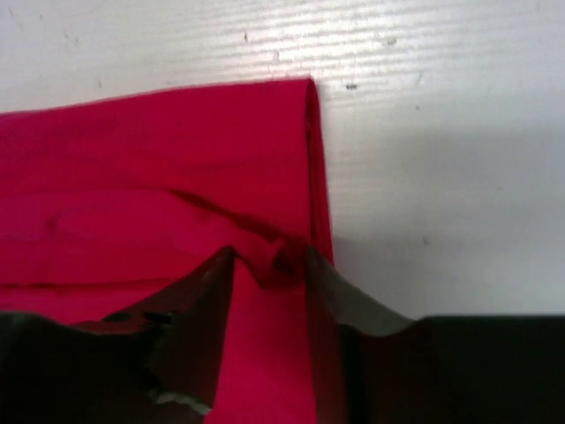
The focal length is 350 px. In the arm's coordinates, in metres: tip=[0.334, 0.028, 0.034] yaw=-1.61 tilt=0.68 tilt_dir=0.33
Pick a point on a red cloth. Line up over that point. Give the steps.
Red cloth: pixel (124, 190)
Going straight down, the gripper lands at: (276, 246)
Error right in the picture: about -0.087 m
Error up in the picture: about 0.021 m
Picture right, in the arm's axes = (cos(yaw), sin(yaw)) = (cos(-1.61), sin(-1.61)) = (-0.039, -0.999)
Picture up, in the arm's axes = (-sin(yaw), cos(yaw)) = (0.999, -0.039)
Move = error right * picture right + error up * picture up = -0.087 * (-0.039, -0.999) + 0.021 * (0.999, -0.039) = (0.024, 0.086) m
New position = tip + move = (0.334, 0.028) + (0.024, 0.086) = (0.358, 0.114) m
Distance to move = sqrt(0.024^2 + 0.086^2) = 0.089 m
Already lined up (within 0.02 m)? 0.089 >= 0.02, so no
